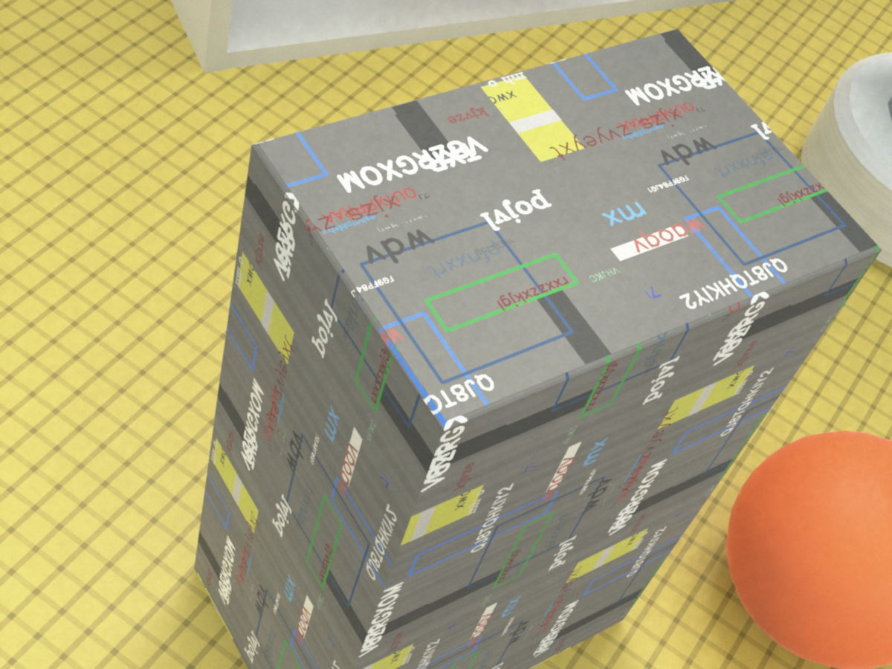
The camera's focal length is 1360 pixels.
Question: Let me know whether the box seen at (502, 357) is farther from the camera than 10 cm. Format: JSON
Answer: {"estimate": true}

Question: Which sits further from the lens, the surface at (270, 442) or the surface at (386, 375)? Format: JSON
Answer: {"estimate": "surface at (270, 442)"}

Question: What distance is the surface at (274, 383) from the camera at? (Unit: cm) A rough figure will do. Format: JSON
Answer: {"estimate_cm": 25}

